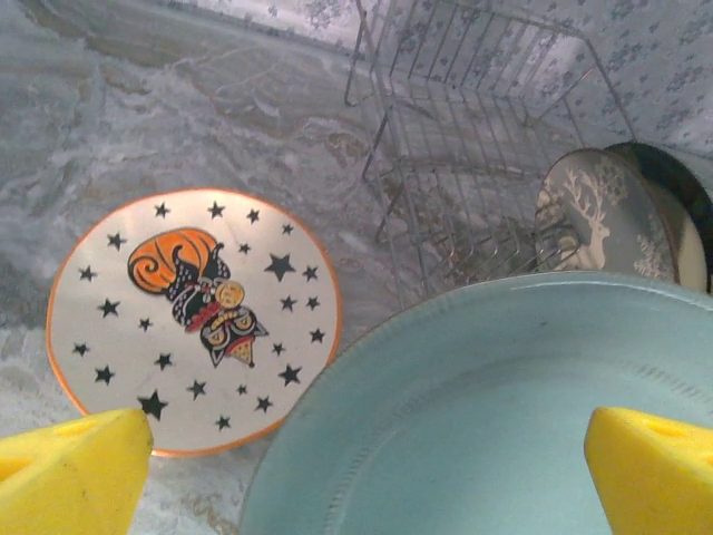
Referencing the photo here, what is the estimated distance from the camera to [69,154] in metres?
0.39

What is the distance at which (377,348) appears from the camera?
5.42 inches

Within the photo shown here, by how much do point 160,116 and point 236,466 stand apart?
335mm

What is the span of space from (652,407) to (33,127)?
48.9 centimetres

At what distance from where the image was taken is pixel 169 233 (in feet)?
1.22

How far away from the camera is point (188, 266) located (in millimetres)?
369

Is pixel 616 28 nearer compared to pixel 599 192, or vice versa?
pixel 599 192

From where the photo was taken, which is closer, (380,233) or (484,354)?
(484,354)

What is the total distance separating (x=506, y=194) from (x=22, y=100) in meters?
0.52

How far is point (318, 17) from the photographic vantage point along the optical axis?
532 millimetres

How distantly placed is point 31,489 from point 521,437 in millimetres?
143

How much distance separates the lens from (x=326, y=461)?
5.81 inches

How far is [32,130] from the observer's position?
0.38 meters

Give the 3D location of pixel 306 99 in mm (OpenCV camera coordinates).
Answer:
(-64, -195, 504)

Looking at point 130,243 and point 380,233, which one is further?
point 380,233

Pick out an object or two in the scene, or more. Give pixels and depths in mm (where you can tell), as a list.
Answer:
- deer plate (602,229): 388 mm
- cream star plate (189,318): 353 mm
- dark plate (677,178): 334 mm
- teal plate (501,412): 154 mm
- wire dish rack (479,167)

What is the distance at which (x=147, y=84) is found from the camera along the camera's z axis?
1.451 ft

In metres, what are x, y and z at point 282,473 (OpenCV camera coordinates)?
(-0.026, 0.066, 0.141)
